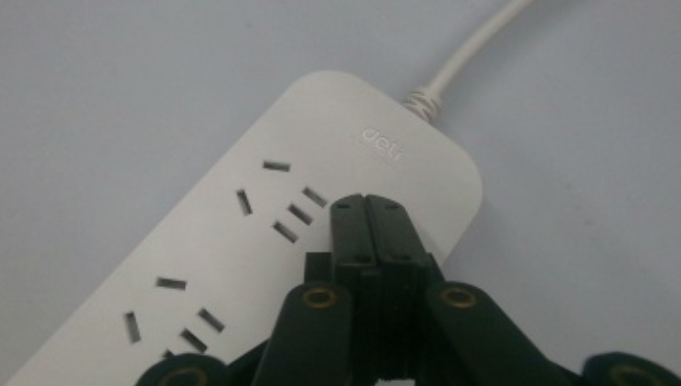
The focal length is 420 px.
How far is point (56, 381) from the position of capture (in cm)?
9.5

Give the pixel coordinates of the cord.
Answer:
(477,41)

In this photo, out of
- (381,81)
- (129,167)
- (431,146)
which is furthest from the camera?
(381,81)

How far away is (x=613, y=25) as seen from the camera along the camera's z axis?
18.9cm

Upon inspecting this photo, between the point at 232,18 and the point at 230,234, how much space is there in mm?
106

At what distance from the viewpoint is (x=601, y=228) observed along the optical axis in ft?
0.512

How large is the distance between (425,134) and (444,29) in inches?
3.04

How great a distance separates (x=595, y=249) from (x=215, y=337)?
0.440ft

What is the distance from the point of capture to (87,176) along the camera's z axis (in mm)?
144

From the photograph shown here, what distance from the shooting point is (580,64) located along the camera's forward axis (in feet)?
0.593

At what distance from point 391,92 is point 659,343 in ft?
0.420

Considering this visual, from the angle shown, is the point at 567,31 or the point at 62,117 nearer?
the point at 62,117

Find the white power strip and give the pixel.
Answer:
(297, 262)

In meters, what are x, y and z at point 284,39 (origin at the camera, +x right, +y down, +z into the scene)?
(-0.024, -0.063, 0.172)

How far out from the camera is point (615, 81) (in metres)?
0.180

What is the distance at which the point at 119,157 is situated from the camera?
5.83 inches

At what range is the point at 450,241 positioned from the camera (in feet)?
0.379

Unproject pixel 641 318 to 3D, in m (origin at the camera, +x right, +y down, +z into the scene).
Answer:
(0.103, 0.043, 0.146)
